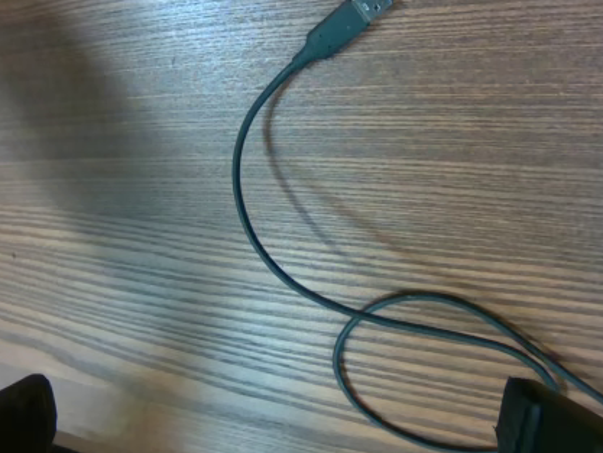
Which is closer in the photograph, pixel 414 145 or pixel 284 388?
pixel 414 145

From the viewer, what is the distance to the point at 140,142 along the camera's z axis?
269mm

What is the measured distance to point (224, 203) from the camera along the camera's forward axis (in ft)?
0.866

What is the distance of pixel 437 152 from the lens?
21.6cm

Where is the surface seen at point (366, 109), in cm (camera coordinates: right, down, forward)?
(3.0, -5.4, 21.9)

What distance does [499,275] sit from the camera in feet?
0.741

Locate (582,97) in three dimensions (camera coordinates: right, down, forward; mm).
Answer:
(111, -51, 189)

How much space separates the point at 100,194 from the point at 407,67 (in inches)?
7.88

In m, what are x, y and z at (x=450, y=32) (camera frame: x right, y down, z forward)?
(0.062, -0.081, 0.197)

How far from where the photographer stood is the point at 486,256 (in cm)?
22.5

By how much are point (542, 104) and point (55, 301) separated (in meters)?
0.340

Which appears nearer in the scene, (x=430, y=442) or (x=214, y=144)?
(x=214, y=144)

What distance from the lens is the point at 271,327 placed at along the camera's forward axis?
11.18 inches

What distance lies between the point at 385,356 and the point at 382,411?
39 mm

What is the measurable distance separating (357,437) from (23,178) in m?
0.278

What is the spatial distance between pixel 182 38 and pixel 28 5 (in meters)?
0.104

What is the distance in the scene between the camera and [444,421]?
0.872 feet

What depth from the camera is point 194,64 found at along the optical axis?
0.240 metres

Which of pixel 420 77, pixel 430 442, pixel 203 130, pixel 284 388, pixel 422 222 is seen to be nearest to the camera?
pixel 420 77

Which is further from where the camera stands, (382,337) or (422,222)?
(382,337)

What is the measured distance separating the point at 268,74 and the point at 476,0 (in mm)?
96

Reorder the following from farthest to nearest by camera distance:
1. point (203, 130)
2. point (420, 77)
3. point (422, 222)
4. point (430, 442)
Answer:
point (430, 442)
point (203, 130)
point (422, 222)
point (420, 77)

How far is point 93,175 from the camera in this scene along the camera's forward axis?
0.290 metres
